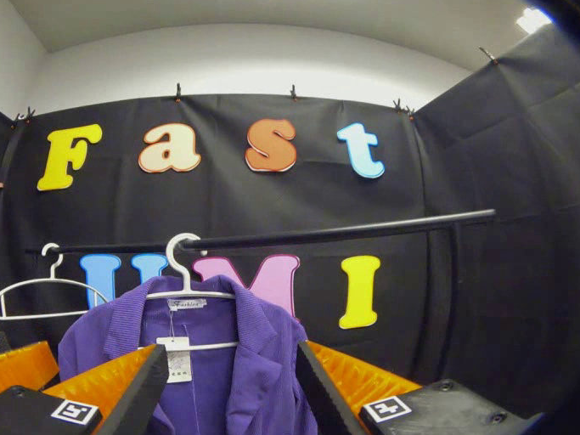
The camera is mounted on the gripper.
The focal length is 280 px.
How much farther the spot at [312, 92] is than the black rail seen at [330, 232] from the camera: 35 inches.
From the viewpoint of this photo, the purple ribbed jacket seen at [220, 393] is 12 inches away.
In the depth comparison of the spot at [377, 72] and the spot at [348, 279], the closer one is the spot at [348, 279].
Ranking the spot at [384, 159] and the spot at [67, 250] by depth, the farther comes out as the spot at [384, 159].
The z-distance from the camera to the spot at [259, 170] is 38 inches.
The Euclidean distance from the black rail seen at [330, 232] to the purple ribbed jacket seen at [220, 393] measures 12 inches.
